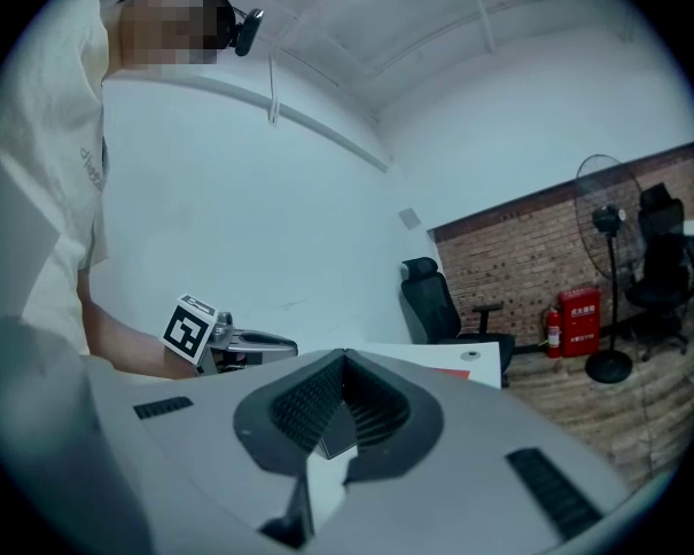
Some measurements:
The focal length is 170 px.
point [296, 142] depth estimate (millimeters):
825
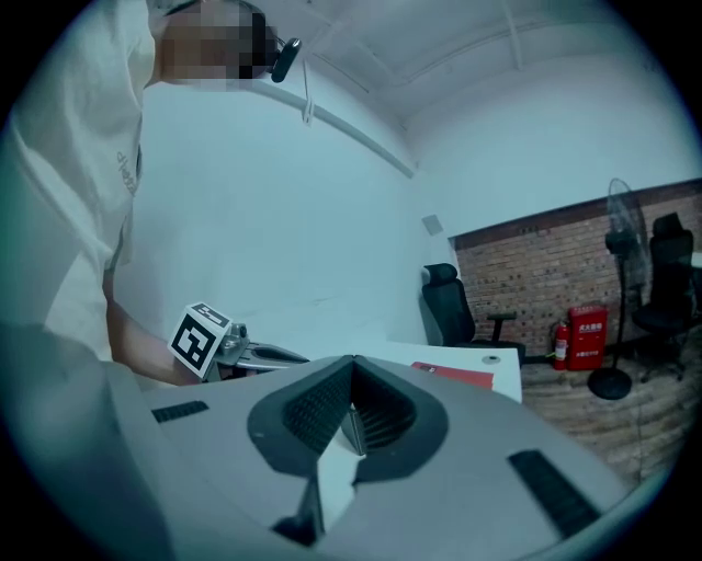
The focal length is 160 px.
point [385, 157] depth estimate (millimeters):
1257
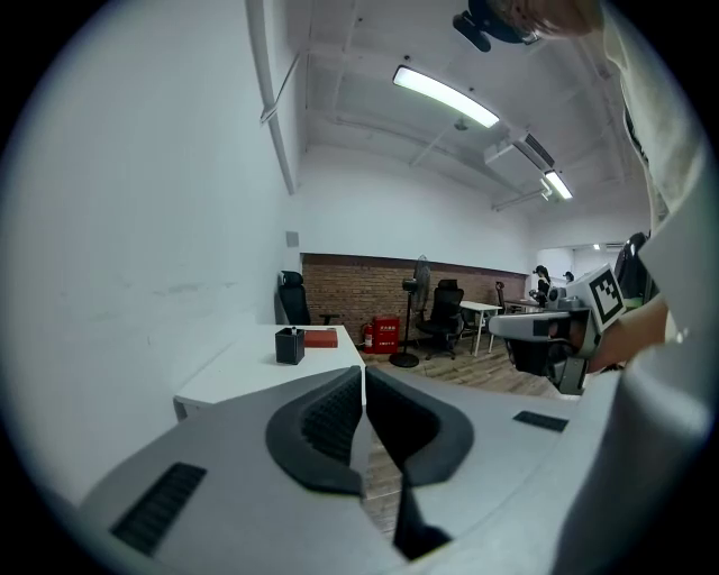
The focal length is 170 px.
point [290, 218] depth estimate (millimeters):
2075
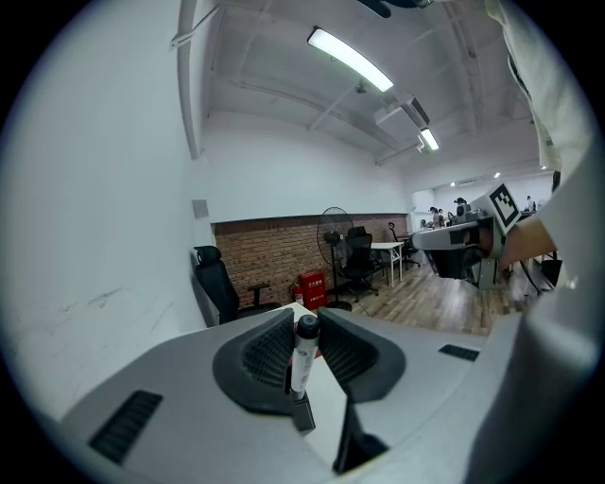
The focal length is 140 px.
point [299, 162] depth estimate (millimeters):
2137
